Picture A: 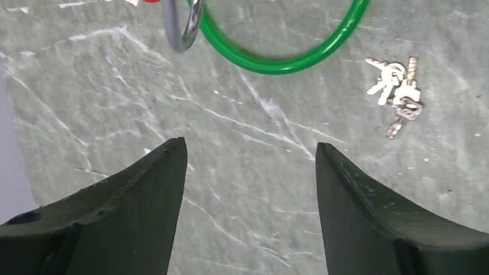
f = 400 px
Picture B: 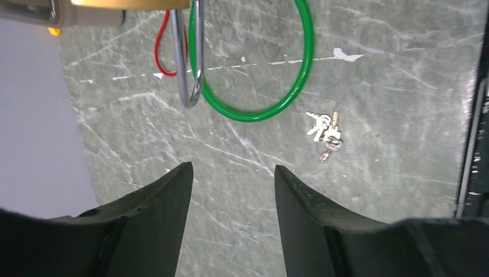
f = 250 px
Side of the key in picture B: right.
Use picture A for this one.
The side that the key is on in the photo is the right.
